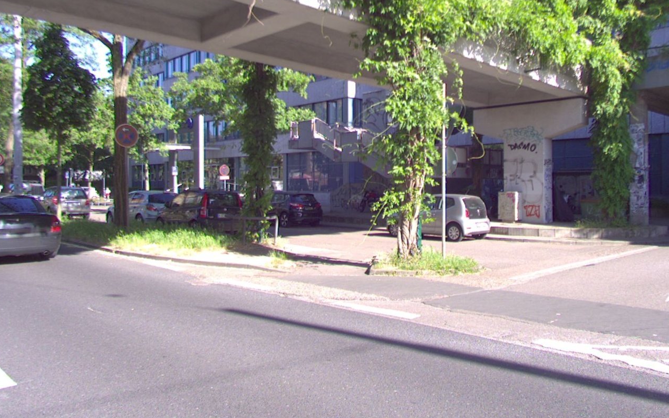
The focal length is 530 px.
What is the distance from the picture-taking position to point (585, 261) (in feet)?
39.3

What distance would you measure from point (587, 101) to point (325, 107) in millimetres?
25231

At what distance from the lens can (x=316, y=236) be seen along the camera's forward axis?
749 inches

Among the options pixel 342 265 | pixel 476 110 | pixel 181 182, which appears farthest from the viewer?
pixel 181 182

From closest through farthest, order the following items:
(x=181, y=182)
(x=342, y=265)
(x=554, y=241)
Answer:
1. (x=342, y=265)
2. (x=554, y=241)
3. (x=181, y=182)

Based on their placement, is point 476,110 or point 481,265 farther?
point 476,110

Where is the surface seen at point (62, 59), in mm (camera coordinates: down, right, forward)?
(-5337, -9904, 19593)

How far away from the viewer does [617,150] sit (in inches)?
654

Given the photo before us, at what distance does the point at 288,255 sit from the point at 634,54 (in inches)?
533

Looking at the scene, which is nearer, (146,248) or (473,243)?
(146,248)

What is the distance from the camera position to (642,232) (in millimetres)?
16856

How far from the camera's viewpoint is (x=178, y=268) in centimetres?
1094

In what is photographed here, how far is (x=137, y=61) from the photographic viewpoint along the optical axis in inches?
668

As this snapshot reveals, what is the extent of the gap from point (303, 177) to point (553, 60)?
28.8m

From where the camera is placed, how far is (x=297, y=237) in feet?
60.5

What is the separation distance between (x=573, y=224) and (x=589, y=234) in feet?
6.09

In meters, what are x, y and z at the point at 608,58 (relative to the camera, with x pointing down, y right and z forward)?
(-4.66, 8.72, 16.04)

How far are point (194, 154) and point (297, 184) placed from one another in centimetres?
1160

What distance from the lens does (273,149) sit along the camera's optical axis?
14.0 metres

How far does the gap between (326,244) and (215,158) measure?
127ft

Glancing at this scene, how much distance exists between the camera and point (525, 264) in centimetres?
1104

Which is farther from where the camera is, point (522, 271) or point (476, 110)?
point (476, 110)

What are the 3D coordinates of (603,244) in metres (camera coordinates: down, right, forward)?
(1.06, 8.36, 15.93)
